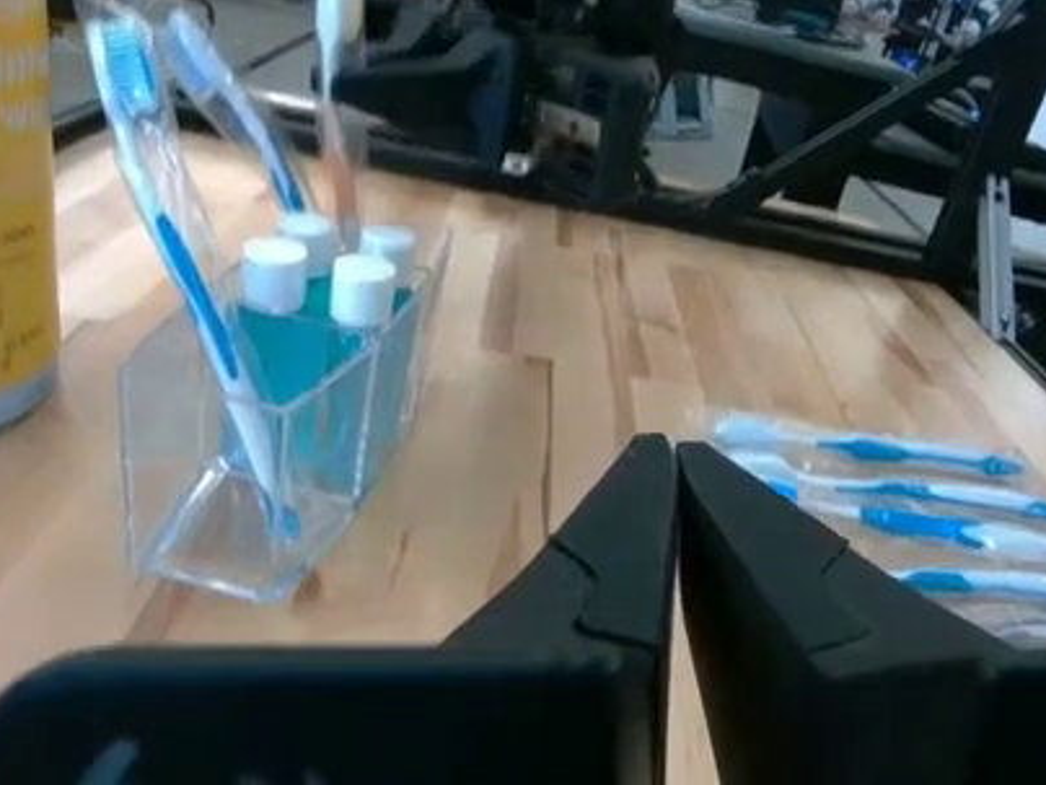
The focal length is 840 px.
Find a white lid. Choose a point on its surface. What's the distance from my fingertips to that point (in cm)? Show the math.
Where the fingertips would meet: pixel (676, 473), depth ≈ 11.0 cm
White lid: pixel (363, 288), depth ≈ 31.0 cm
Forward = object depth - fingertip depth = 31.0 - 11.0 = 20.0 cm
Right of the fingertips ≈ -9.7 cm
Down from the fingertips ≈ -3.3 cm
Total distance = √(forward² + right² + down²) = √(20.0² + (-9.7)² + (-3.3)²) = 22.5 cm
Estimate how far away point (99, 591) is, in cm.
26.1
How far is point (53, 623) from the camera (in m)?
0.25
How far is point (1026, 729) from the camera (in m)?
0.04
